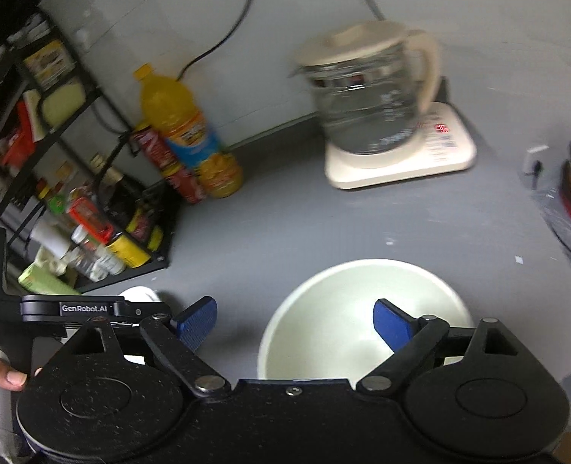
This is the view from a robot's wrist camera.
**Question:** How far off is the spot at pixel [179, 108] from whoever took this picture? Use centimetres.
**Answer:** 40.6 centimetres.

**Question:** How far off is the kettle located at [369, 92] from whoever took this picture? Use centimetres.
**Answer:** 29.9 centimetres.

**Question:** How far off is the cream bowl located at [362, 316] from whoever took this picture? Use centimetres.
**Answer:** 25.7 centimetres.

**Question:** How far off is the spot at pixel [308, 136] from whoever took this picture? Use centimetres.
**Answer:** 53.4 centimetres.

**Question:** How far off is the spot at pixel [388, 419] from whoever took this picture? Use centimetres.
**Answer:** 4.3 centimetres.

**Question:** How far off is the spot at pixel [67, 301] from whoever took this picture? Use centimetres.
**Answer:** 16.9 centimetres.

